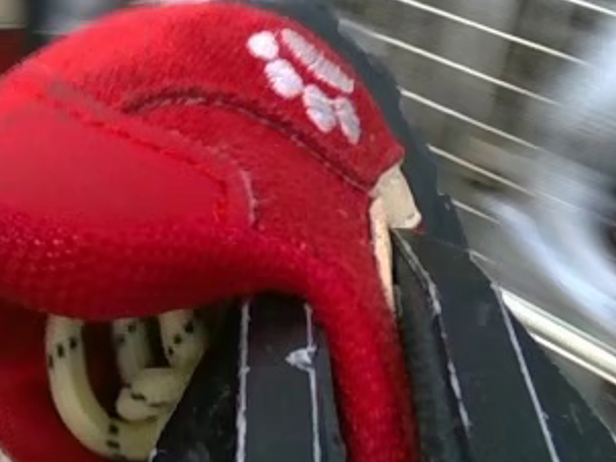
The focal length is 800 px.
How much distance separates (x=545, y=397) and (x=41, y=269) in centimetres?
4.3

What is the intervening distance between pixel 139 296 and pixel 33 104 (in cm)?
2.7

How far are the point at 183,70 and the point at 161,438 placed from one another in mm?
43

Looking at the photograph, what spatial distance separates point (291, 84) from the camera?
0.312 ft

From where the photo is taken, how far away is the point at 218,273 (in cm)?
7.1

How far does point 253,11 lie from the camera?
0.099 metres

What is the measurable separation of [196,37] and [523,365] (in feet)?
0.171

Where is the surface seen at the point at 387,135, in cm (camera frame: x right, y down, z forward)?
(1.0, -1.3, 10.8)

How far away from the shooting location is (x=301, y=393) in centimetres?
6.4

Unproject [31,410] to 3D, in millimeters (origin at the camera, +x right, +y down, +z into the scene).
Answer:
(-31, 20, 90)

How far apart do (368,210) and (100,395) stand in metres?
0.036

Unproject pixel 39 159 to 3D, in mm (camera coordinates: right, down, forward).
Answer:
(-26, -7, 75)

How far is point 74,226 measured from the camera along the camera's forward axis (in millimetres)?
68

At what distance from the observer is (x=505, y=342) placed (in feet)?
0.231

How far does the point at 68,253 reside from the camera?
6.7cm

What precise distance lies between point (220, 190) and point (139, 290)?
0.012 m

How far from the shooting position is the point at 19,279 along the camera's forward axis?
68 mm

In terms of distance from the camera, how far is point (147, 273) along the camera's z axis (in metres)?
0.069
